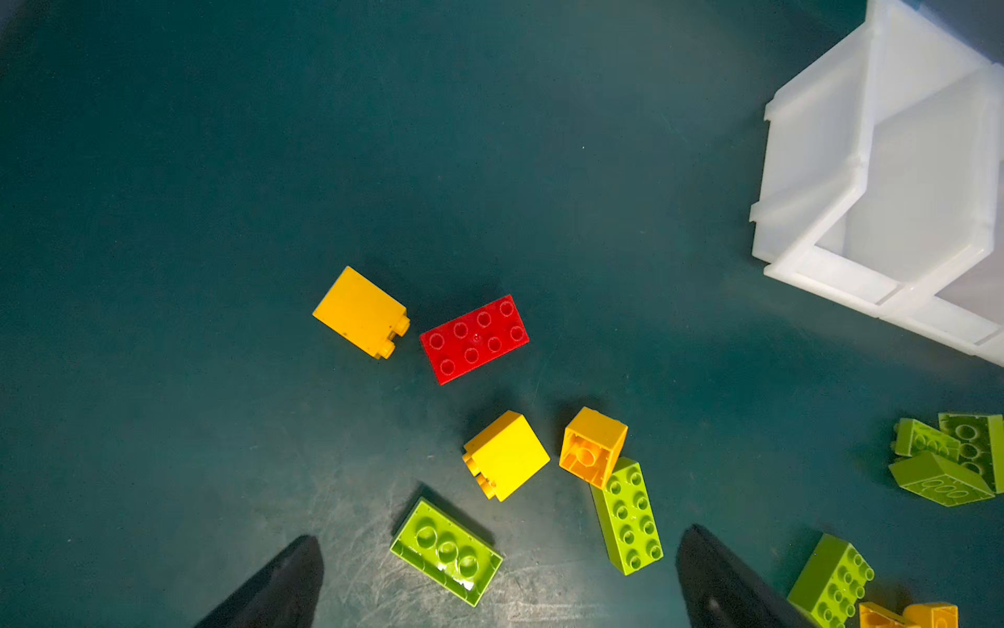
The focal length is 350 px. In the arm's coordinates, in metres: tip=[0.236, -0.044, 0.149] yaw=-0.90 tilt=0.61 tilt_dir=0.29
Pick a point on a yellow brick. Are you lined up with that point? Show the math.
Yellow brick: at (358, 313)
Going straight down, the gripper lands at: (443, 432)
Offset right in the picture ≈ -0.050 m
Offset up in the picture ≈ 0.068 m
Picture right, in the arm's axes = (cos(yaw), sin(yaw)) = (cos(-0.90), sin(-0.90)) = (0.622, -0.783)
Picture up, in the arm's axes = (-sin(yaw), cos(yaw)) = (0.783, 0.622)
Move = offset right · picture right + offset up · picture up = -0.050 · (0.622, -0.783) + 0.068 · (0.783, 0.622) = (0.022, 0.081) m
Goal = tip + move = (0.236, -0.044) + (0.022, 0.081) = (0.258, 0.037) m
Length of the move = √(0.022² + 0.081²) = 0.084 m
Lined up (within 0.02 m)? 0.084 ≥ 0.02, so no
